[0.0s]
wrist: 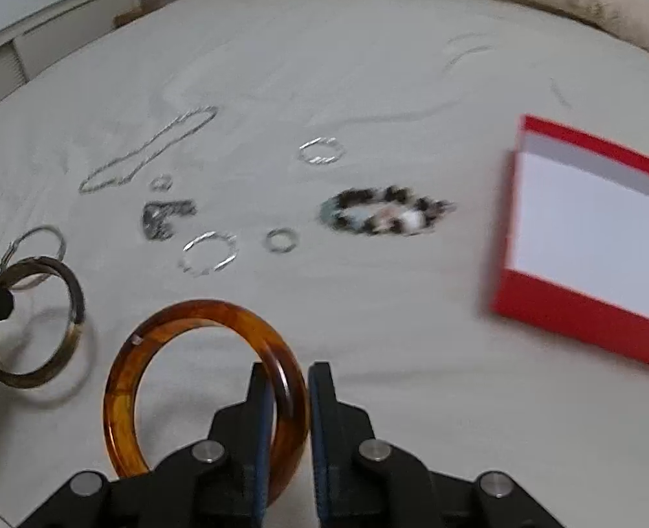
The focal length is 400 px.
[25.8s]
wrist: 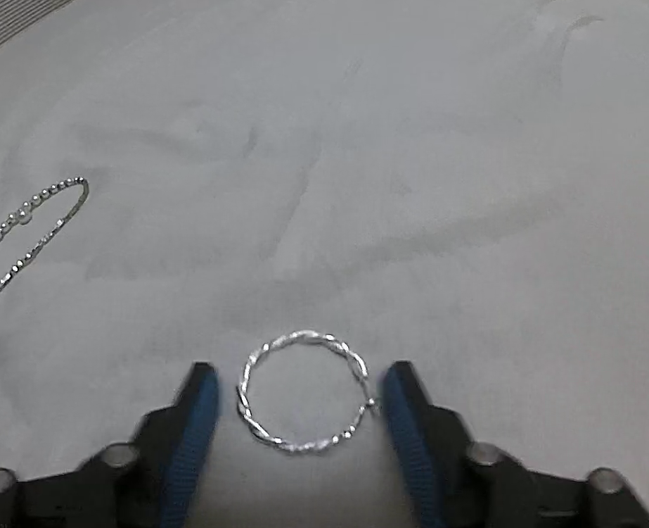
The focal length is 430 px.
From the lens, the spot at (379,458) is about 10.3 cm away.
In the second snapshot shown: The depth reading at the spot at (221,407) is 11.5 cm.
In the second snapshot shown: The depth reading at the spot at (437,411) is 9.5 cm.
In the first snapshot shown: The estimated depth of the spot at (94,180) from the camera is 32.7 cm.
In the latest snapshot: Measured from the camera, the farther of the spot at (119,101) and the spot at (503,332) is the spot at (119,101).
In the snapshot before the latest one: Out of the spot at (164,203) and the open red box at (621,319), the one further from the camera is the spot at (164,203).
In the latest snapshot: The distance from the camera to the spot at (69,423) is 11.3 cm.
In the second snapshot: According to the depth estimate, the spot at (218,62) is 27.3 cm from the camera.
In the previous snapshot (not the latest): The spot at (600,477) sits 14.4 cm from the camera.
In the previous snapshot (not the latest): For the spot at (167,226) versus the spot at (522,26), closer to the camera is the spot at (167,226).
